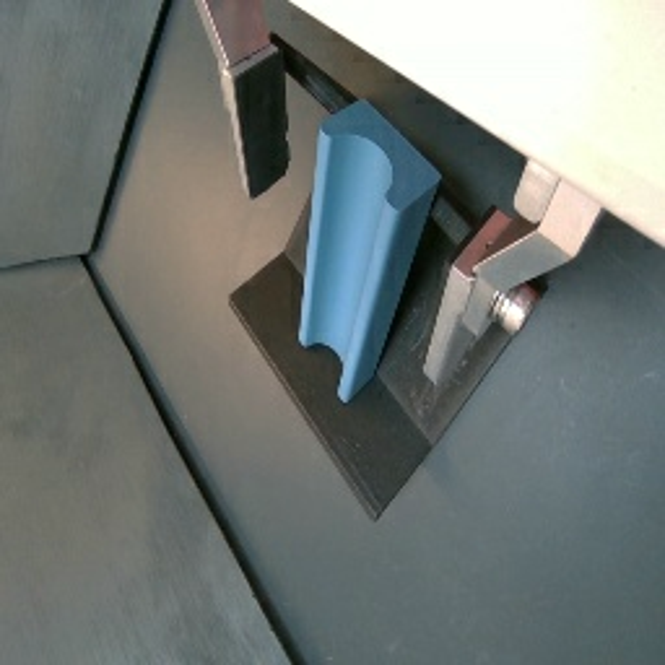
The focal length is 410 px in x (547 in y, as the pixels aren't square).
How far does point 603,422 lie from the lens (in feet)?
0.552

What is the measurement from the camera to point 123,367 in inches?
13.01

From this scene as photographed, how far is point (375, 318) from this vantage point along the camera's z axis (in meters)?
0.164

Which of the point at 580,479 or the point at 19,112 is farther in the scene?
the point at 19,112

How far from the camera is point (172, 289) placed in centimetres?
31.0

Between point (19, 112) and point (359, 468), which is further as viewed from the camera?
point (19, 112)

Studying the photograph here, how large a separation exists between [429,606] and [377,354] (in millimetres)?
108

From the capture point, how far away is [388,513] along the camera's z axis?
22.5 cm

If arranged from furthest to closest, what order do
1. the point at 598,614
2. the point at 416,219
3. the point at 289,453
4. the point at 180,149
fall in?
the point at 180,149, the point at 289,453, the point at 598,614, the point at 416,219

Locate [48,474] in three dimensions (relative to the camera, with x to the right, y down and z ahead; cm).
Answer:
(-20.6, 7.9, 29.9)

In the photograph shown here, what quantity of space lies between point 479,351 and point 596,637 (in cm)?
10.5

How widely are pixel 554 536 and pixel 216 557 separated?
0.209 meters

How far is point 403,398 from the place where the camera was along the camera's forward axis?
208mm

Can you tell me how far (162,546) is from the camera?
0.281 meters

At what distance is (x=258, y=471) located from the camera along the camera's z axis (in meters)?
0.275

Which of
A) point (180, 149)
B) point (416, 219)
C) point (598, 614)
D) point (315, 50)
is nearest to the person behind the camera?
point (416, 219)

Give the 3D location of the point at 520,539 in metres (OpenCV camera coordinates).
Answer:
(0.092, 0.073, 0.188)

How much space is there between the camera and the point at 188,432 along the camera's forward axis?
12.28 inches

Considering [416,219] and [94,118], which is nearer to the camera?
[416,219]

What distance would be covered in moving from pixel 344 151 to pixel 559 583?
170 millimetres

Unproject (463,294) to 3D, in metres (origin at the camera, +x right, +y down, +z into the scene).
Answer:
(0.039, -0.008, 0.113)

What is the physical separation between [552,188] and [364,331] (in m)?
0.086

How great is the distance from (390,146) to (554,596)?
166mm
